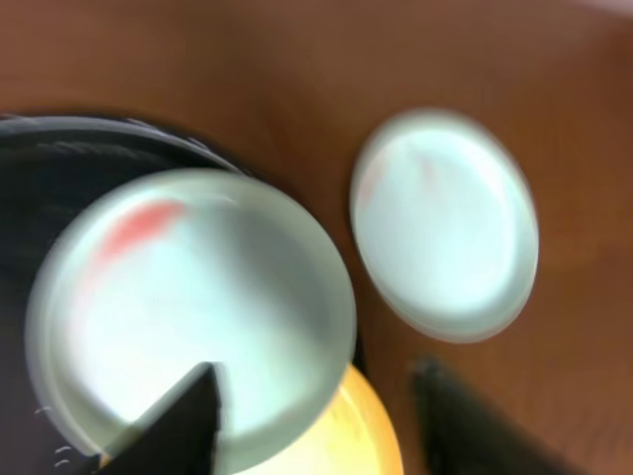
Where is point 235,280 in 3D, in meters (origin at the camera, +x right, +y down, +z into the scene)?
(-0.054, 0.029, 0.285)

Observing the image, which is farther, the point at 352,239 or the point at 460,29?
the point at 460,29

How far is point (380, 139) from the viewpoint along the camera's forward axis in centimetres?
37.4

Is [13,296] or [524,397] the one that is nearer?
[13,296]

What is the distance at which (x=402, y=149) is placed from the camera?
37.5 centimetres

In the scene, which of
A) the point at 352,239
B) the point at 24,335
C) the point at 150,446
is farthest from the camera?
the point at 352,239

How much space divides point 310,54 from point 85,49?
0.176m

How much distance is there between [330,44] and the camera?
0.378m

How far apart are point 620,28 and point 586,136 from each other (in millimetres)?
190

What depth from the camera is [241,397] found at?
0.887ft

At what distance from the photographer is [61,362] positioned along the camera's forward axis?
0.786 ft

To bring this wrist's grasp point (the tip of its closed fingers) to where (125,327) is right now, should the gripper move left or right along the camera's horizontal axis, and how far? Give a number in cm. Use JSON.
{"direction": "left", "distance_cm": 11.6}

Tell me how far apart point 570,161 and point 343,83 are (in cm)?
26.6

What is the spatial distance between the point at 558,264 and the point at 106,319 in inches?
15.74

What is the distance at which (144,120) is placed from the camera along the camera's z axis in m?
0.303

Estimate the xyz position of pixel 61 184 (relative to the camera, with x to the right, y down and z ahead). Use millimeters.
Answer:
(-163, -34, 268)

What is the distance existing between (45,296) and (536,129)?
1.522 feet

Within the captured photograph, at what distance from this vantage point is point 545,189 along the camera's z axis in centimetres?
43.7

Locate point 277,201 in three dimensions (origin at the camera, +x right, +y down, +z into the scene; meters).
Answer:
(-0.027, -0.025, 0.297)

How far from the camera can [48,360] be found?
0.776 ft

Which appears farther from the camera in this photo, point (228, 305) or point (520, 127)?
point (520, 127)

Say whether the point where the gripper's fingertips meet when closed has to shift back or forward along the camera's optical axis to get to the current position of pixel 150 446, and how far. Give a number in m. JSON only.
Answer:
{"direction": "back", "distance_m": 0.035}

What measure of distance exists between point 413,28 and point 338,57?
9.7cm

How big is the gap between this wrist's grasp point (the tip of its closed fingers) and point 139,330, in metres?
0.202

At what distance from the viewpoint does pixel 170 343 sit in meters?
0.267

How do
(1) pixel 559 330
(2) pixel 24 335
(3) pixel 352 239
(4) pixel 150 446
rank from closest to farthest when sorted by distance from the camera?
1. (4) pixel 150 446
2. (2) pixel 24 335
3. (3) pixel 352 239
4. (1) pixel 559 330

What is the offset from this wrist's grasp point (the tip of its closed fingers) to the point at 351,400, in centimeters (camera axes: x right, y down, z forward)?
(2.7, 7.8, 20.2)
